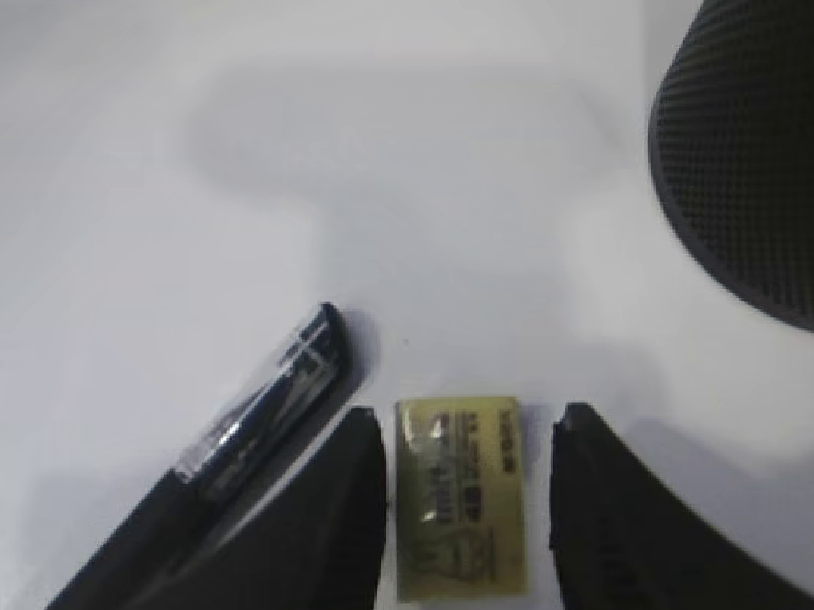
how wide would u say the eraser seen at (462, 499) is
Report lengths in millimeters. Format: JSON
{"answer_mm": 21}
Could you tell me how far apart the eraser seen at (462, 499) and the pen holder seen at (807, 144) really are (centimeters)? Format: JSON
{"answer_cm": 7.7}
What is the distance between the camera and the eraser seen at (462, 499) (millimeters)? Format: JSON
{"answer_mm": 120}
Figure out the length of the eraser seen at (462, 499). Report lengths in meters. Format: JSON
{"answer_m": 0.032}
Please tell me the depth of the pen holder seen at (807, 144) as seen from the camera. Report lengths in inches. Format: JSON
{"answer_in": 4.1}
